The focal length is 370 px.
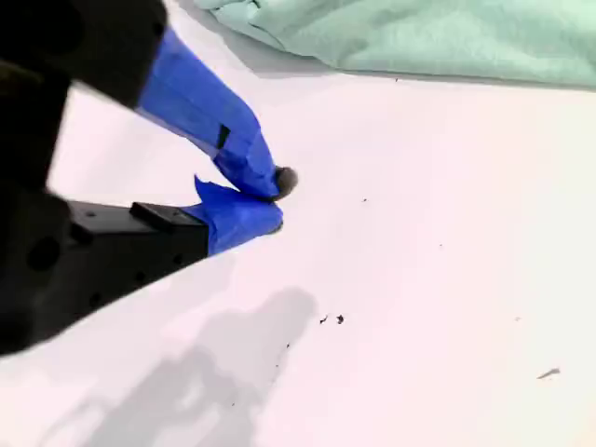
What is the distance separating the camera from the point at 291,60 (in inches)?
9.14

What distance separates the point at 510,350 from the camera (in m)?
0.135

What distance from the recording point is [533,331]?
13.6 centimetres

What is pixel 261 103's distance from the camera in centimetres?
22.4
